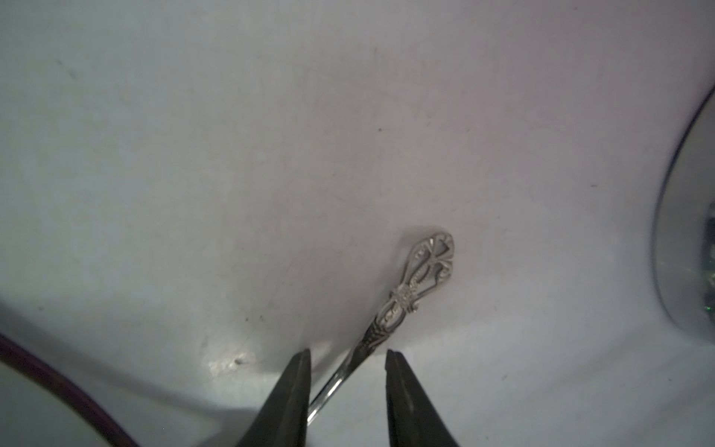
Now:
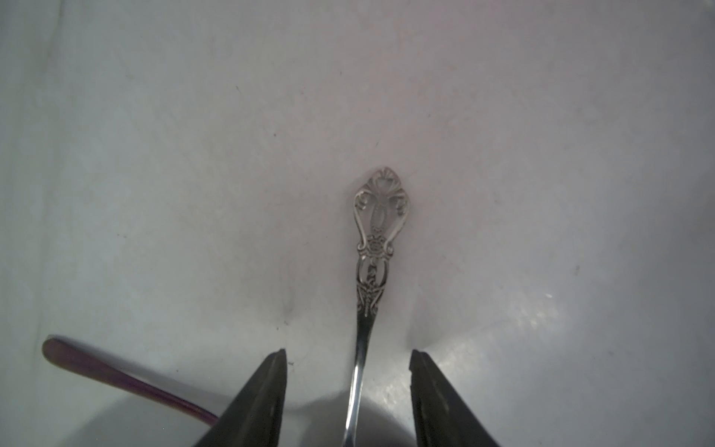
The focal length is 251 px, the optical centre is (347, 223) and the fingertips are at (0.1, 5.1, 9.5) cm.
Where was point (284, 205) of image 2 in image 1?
[346, 203]
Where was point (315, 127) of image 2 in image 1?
[420, 156]
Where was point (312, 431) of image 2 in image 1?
[216, 439]
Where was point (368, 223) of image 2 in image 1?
[412, 272]
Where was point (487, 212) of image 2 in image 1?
[488, 314]
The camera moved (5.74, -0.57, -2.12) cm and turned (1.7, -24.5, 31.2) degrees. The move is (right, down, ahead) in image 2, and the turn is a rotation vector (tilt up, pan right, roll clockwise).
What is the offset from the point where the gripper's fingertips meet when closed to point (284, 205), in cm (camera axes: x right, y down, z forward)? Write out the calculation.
In image 1: (346, 203)
Lens distortion: small
With the camera's turn undone = (346, 203) rotated by (-1.7, 24.5, -31.2) degrees = (445, 182)
Shift in x = 445 - 284 = 161 px
Pixels from centre = 445 - 347 = 98 px
Depth = (focal length × move right - pixels from centre × move ahead) / shift = (251 × 5.74 - 98 × (-2.12)) / 161 = (1440.74 - (-207.76)) / 161 = 1648.5 / 161 = 10.2 cm
Right of the camera = (x - centre x) × depth / focal length = (284 - 347) × 10.2 / 251 = -2.6 cm
Down from the camera = (y - centre y) × depth / focal length = (205 - 223) × 10.2 / 251 = -0.7 cm
Offset = (right, down, depth) - fingertips = (-2.6, -0.7, 10.2) - (0.1, 5.1, 9.5) = (-2.7, -5.8, 0.7) cm
Would the fingertips close on that exact spot? no
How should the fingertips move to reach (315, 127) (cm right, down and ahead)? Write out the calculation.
In image 1: (420, 156)
Lens distortion: small
With the camera's turn undone = (420, 156) rotated by (-1.7, 24.5, -31.2) degrees = (495, 85)
Shift in x = 495 - 315 = 180 px
Pixels from centre = 495 - 347 = 148 px
Depth = (focal length × move right - pixels from centre × move ahead) / shift = (251 × 5.74 - 148 × (-2.12)) / 180 = (1440.74 - (-313.76)) / 180 = 1754.5 / 180 = 9.7 cm
Right of the camera ≈ -1.2 cm
Down from the camera ≈ -3.5 cm
Offset = (right, down, depth) - fingertips = (-1.2, -3.5, 9.7) - (0.1, 5.1, 9.5) = (-1.3, -8.6, 0.2) cm
Would the fingertips close on that exact spot? no
